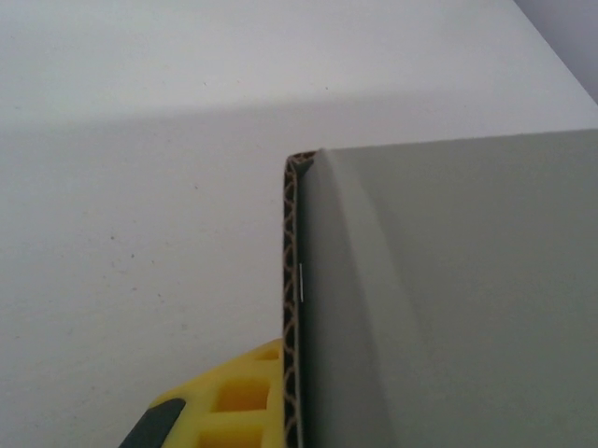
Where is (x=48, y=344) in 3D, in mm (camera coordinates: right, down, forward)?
(-71, 35, 104)

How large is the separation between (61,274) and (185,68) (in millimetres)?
114

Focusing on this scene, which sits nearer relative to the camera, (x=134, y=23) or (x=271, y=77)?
(x=134, y=23)

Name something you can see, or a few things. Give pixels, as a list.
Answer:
- grey panel (448, 299)

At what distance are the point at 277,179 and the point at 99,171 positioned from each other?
0.076m

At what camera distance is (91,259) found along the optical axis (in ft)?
0.393

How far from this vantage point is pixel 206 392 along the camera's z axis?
2.60 inches

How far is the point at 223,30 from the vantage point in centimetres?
20.6

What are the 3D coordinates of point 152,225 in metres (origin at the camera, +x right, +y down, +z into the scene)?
(-0.053, 0.001, 0.135)

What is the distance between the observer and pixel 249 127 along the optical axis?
0.594 feet

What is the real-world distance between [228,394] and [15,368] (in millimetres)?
70

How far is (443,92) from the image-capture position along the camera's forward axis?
30.8 centimetres

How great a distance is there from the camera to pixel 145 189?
14.0cm

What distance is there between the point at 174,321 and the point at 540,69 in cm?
57.6

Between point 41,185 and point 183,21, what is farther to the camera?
point 183,21

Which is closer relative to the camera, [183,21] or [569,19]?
[183,21]

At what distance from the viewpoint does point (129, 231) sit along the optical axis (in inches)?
5.12

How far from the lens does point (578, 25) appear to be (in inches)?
22.31
